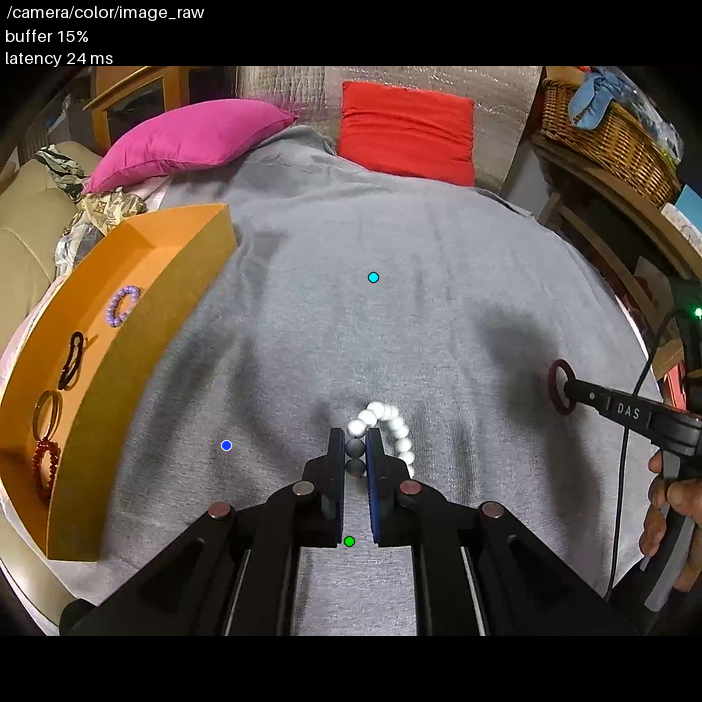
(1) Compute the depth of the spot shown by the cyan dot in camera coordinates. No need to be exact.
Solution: The depth is 10 inches.
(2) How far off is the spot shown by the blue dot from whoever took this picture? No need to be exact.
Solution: 6 inches, roughly.
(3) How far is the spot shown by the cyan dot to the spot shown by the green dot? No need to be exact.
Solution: It comes to 9 inches.
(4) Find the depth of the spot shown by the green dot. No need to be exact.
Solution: The depth is 6 inches.
